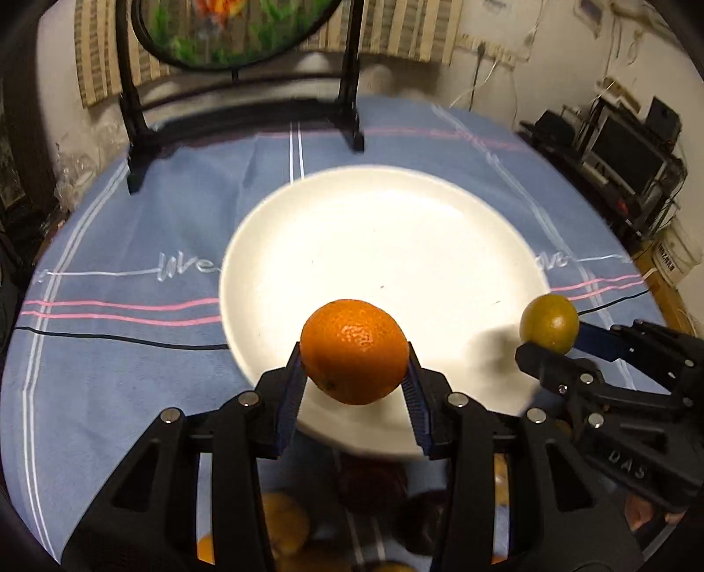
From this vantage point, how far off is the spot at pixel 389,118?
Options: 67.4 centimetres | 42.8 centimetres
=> 42.8 centimetres
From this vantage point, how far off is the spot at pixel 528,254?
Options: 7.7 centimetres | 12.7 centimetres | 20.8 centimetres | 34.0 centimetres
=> 20.8 centimetres
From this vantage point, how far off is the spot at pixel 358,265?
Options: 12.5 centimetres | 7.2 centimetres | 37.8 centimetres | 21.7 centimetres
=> 21.7 centimetres
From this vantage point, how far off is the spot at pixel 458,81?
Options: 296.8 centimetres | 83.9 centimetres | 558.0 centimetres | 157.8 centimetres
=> 83.9 centimetres
